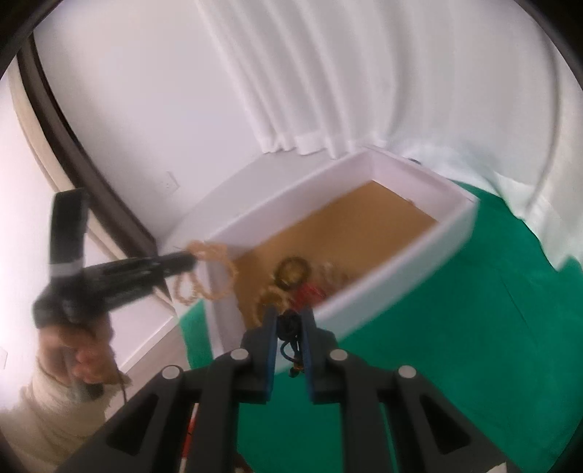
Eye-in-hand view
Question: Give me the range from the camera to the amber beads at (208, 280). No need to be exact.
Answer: about 38 cm

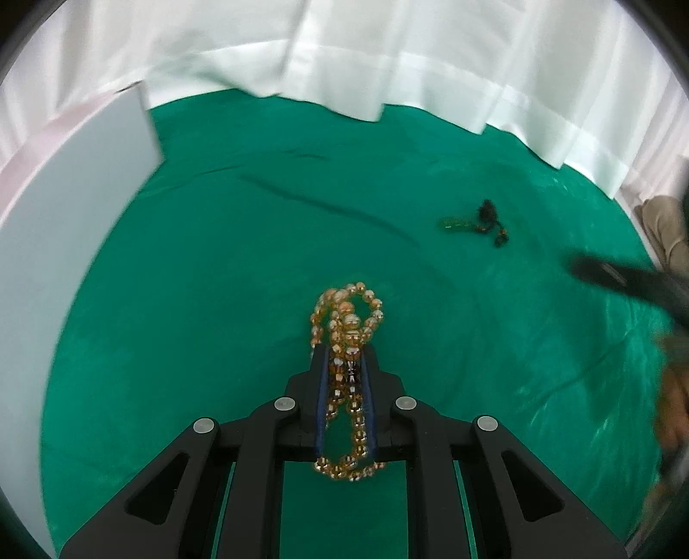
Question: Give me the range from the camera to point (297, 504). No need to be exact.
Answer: about 10 cm

